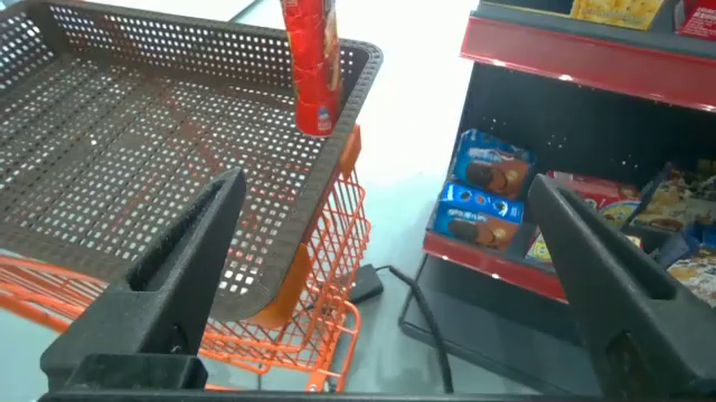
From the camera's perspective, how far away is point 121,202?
394mm

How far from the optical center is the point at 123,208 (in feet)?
1.28

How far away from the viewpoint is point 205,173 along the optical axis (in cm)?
42.0
